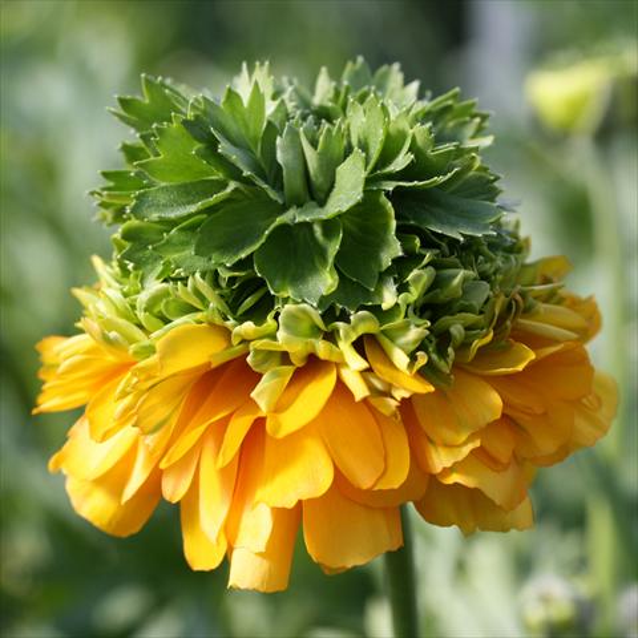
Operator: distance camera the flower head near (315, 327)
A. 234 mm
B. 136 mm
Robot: A. 234 mm
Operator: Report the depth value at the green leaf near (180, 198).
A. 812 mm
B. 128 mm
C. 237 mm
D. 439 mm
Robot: C. 237 mm
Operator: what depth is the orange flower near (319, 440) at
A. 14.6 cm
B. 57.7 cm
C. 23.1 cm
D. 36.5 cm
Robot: C. 23.1 cm
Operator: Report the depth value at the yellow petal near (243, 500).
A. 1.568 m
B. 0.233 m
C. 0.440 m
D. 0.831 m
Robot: B. 0.233 m
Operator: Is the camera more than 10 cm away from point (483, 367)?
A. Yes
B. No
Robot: A. Yes
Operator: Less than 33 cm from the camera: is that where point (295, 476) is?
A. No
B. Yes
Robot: B. Yes
